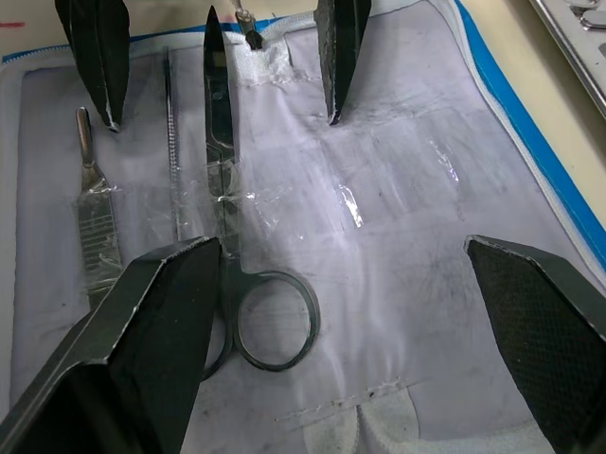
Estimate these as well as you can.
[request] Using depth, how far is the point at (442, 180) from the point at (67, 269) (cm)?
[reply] 11.8 cm.
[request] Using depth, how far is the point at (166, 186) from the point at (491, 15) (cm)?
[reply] 15.9 cm.
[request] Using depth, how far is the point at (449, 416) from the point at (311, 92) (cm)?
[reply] 11.1 cm.
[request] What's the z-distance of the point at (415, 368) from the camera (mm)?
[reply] 101 mm.
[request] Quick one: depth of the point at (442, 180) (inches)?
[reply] 4.9 in.
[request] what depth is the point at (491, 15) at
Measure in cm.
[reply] 16.5 cm.
